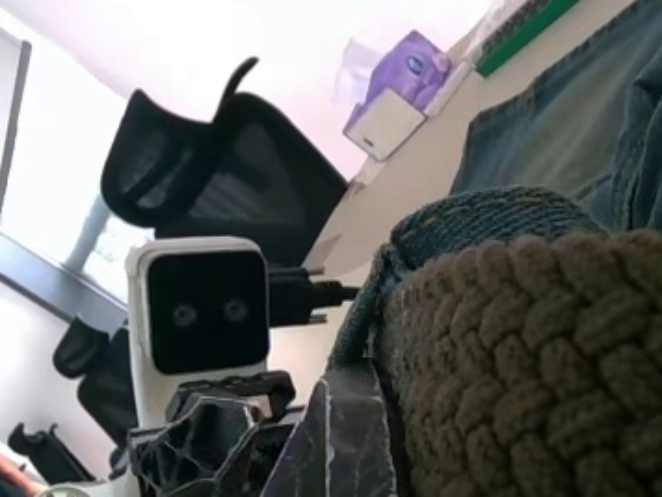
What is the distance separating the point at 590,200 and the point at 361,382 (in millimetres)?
270

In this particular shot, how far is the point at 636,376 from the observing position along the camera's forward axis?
59mm

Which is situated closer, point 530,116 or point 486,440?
point 486,440

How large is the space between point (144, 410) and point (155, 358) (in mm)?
18

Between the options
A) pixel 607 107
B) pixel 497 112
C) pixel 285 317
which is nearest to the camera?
pixel 285 317

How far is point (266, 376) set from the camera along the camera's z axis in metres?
0.225

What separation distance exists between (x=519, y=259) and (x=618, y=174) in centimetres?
25.0

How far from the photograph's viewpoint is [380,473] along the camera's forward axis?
65mm

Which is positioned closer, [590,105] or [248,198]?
[590,105]

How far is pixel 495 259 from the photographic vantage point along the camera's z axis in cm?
6.9

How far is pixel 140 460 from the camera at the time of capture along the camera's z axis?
210mm

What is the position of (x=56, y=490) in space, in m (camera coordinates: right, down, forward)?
(-0.110, 0.098, 0.289)

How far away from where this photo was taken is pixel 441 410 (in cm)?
6.7

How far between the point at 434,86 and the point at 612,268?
0.810 meters

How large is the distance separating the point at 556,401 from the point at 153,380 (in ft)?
0.626

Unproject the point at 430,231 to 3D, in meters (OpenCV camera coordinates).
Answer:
(0.013, -0.002, 0.098)

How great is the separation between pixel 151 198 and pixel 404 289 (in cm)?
129.3

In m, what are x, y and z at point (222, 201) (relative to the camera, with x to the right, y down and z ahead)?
(-0.193, -0.081, 1.322)

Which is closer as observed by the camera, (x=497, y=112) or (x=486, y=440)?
(x=486, y=440)

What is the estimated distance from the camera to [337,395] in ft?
0.248

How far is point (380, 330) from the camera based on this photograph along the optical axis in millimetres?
91

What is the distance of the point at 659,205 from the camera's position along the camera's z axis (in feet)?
0.820

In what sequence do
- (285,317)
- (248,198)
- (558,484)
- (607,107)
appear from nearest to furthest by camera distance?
(558,484) < (285,317) < (607,107) < (248,198)
